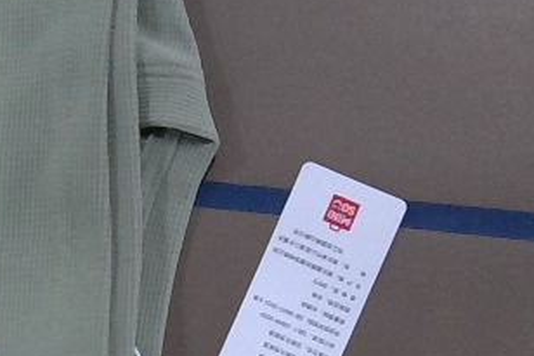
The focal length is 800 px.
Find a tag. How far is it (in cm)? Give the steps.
Pixel: (337, 228)
Edge pixels: (250, 287), (350, 331)
Size in the image = sqrt((350 - 250)^2 + (331 - 287)^2) = 109 px
Physical size ≈ 3.9 cm
Depth = focal length * physical size / size in the image = 800 * 3.9 / 109 = 28.6 cm
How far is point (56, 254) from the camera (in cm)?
28.9
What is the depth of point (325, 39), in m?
0.288
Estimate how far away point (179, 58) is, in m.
0.284
